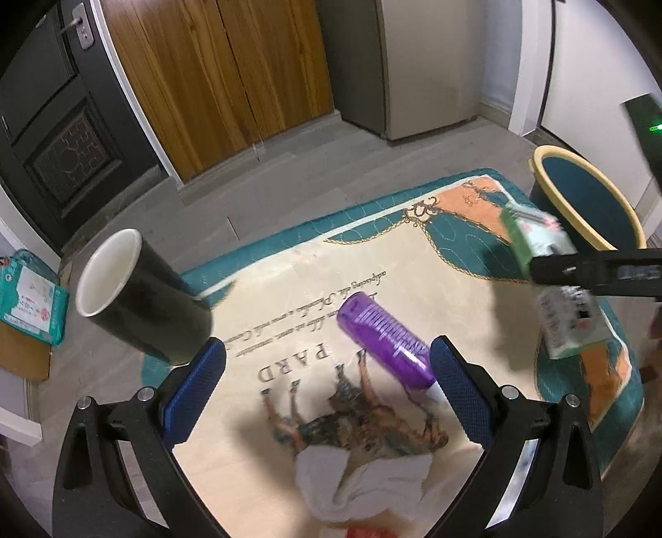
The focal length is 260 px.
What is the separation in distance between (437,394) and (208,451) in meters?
0.194

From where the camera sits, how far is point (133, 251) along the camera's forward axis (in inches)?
5.94

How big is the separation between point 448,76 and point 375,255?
0.838 metres

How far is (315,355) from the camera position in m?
0.201

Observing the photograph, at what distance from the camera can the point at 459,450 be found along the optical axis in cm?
13.6

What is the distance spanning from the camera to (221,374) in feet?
0.332

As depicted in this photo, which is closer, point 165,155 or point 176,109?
point 176,109

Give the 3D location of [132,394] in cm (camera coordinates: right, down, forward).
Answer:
(-45.7, 28.9, 41.2)

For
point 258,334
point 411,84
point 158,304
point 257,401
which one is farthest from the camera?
point 411,84

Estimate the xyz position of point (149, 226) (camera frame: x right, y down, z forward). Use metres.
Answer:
(-0.647, -0.164, 0.750)

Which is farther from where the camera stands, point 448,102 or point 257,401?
point 448,102

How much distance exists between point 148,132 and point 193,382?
2.581 ft

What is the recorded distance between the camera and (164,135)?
0.552 m

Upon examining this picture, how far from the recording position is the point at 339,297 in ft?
0.744

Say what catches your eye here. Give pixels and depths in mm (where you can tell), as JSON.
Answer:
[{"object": "black paper cup", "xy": [141, 298], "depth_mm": 143}, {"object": "crumpled white tissue", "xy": [360, 484], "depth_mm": 127}, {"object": "patterned rug", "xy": [372, 257], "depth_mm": 245}, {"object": "purple bottle", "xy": [385, 339], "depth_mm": 178}, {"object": "teal packet", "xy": [29, 298]}]

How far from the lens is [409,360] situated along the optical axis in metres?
0.167

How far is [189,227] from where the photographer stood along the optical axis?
690 millimetres

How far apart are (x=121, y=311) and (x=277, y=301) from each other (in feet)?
0.456
